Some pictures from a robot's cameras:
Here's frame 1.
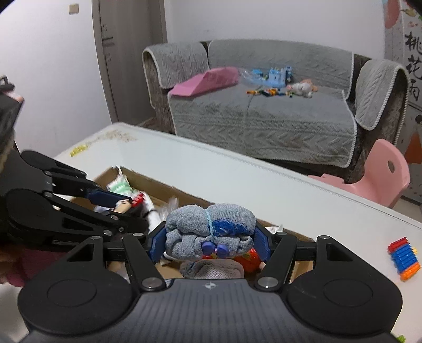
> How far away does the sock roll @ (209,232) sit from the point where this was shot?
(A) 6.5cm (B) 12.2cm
B
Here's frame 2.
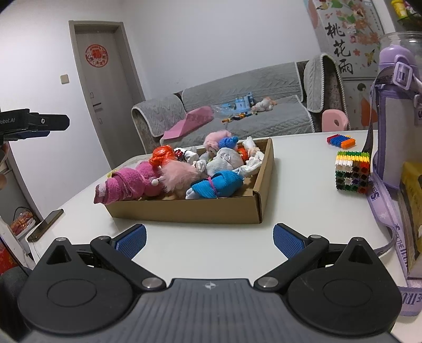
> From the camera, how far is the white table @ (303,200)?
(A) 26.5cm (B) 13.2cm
A
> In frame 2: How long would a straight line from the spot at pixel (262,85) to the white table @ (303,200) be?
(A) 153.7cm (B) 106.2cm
A
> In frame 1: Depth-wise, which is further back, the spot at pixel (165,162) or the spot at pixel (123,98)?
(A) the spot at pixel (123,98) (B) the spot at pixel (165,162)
A
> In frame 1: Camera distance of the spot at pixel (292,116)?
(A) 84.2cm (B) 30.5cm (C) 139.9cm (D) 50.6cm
A
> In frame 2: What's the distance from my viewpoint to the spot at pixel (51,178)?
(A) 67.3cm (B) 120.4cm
B
